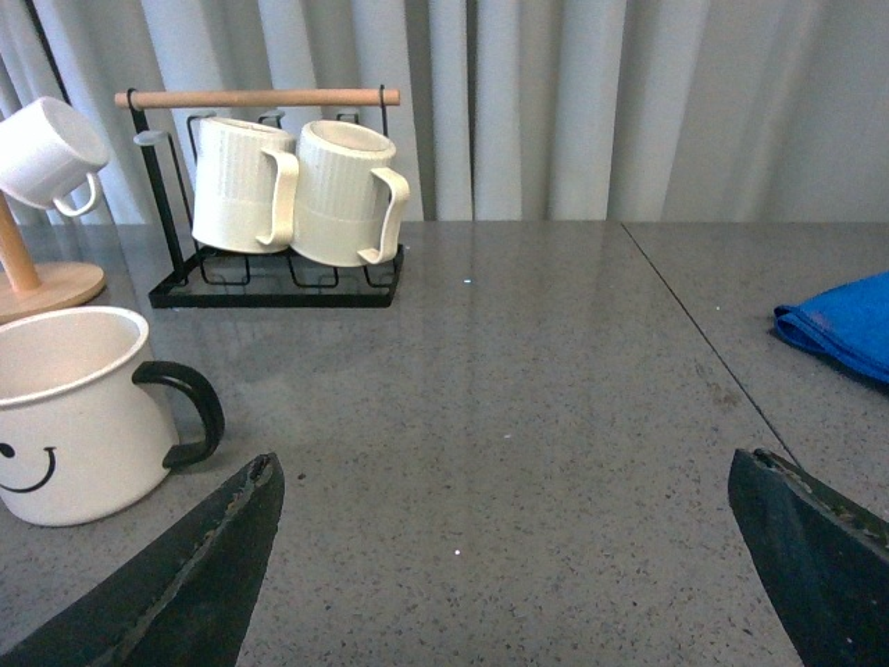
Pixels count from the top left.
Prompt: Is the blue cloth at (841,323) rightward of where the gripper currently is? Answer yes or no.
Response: yes

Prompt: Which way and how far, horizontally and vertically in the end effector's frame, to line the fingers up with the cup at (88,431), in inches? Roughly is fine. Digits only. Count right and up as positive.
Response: [-7, -4]

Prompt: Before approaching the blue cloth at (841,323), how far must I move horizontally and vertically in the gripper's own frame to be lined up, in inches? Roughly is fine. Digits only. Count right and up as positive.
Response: [11, -5]

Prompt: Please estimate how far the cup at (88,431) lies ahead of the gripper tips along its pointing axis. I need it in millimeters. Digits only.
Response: 131

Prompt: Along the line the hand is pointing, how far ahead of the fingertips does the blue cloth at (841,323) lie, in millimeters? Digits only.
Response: 279

